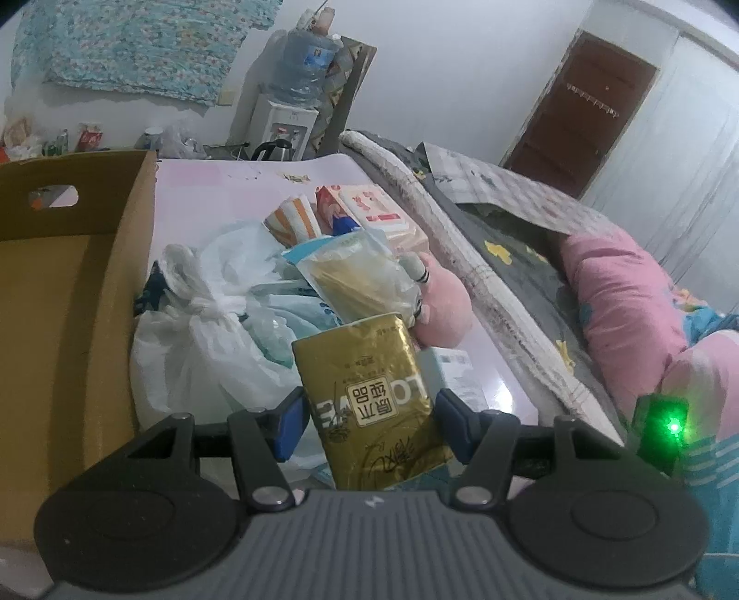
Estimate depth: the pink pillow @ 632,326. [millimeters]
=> 459 mm
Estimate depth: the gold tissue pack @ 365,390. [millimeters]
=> 124 mm
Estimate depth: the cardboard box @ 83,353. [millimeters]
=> 230 mm
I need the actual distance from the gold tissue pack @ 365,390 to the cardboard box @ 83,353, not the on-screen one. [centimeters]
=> 28.1 cm
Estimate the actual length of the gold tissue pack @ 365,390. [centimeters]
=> 6.3 cm
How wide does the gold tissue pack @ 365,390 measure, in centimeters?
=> 4.3 cm
